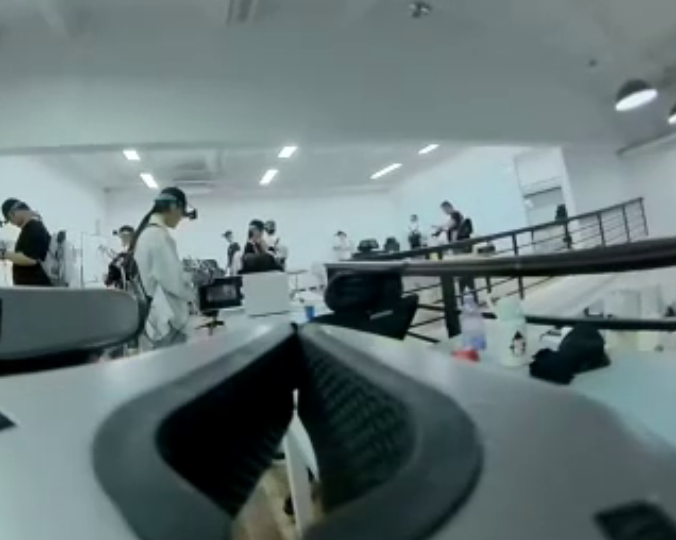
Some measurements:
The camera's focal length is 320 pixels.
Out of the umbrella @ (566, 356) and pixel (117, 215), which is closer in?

umbrella @ (566, 356)

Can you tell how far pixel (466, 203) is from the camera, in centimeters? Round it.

553

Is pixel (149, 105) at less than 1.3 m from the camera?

nope

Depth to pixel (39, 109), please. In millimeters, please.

1879

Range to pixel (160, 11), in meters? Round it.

2.05

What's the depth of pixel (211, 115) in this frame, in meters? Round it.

2.47

